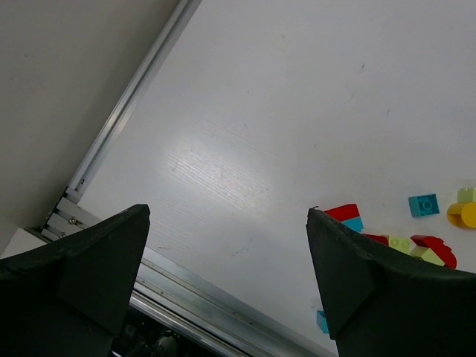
the blue brick at (x=422, y=204) offset left or right of the jaws: right: 29 centimeters
the blue brick at (x=422, y=204) approach depth from the fingertips: 17 centimeters
